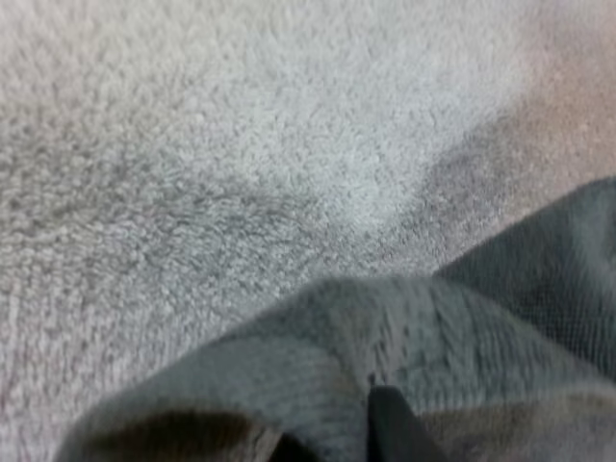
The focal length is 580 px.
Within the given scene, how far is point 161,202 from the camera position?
0.447ft

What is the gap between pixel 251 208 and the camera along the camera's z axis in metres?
0.15

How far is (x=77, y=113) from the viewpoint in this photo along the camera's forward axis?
0.391 ft

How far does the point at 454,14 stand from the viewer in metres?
0.20

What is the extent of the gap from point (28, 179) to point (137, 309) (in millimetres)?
38

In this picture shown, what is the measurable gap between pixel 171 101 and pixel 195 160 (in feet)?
0.05

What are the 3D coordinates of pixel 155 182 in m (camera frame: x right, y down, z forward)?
(-0.038, -0.013, 0.134)

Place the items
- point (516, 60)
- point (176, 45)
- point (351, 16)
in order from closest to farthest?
point (176, 45) < point (351, 16) < point (516, 60)

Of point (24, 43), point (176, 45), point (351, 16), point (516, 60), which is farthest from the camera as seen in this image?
point (516, 60)

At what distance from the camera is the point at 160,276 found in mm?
140

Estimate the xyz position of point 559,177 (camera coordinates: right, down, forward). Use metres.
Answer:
(0.116, -0.031, 0.288)

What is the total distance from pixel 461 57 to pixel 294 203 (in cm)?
9.1

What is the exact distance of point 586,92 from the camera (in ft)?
0.95

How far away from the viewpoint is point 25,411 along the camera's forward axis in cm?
12.3

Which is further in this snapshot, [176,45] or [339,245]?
[339,245]

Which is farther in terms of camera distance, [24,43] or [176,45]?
[176,45]

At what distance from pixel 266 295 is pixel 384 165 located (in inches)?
2.37

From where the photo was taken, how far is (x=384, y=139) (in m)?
0.19

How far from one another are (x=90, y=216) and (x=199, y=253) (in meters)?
0.03

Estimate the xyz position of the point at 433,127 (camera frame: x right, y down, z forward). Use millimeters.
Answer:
(39, -40, 207)

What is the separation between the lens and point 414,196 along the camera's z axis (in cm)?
20.6

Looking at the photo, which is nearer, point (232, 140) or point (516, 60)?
point (232, 140)

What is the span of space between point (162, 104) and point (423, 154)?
0.334 feet
